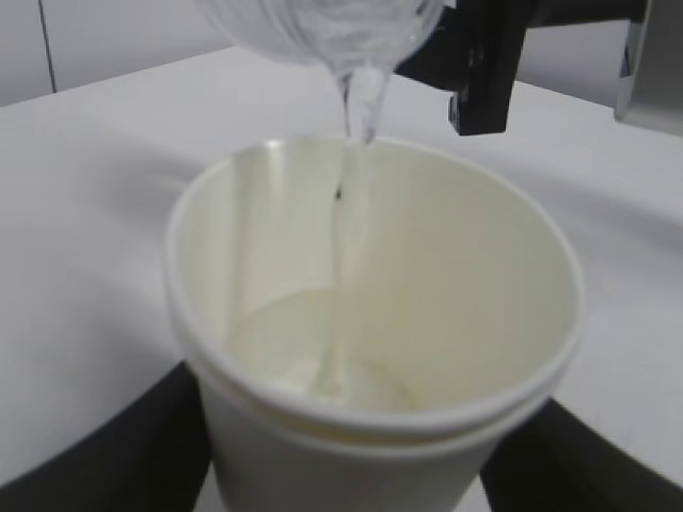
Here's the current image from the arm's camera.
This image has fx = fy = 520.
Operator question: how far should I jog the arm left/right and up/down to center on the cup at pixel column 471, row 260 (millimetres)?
right: 26 millimeters / up: 27 millimeters
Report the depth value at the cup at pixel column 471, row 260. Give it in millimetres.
115 millimeters
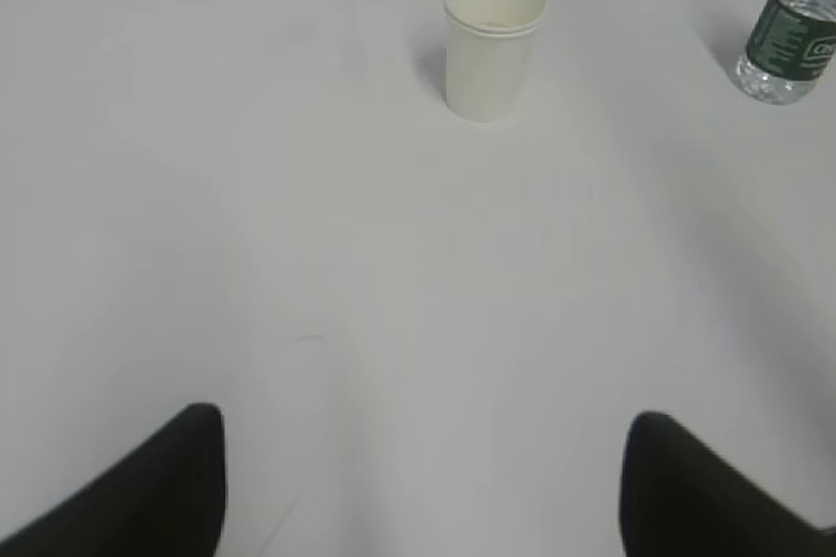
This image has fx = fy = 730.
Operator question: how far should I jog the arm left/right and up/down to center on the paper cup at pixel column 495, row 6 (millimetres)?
right: 49 millimeters / up: 47 millimeters
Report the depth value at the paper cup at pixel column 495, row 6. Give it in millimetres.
514 millimeters
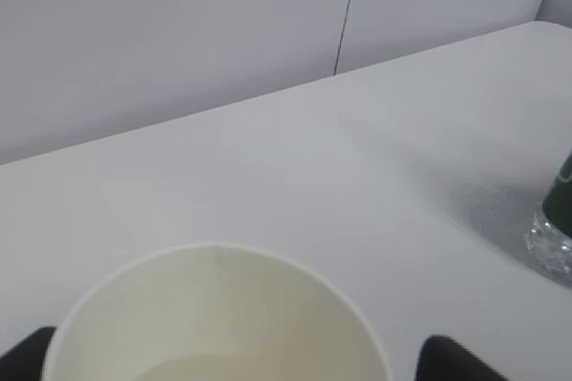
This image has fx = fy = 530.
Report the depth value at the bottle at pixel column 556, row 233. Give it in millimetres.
272 millimeters
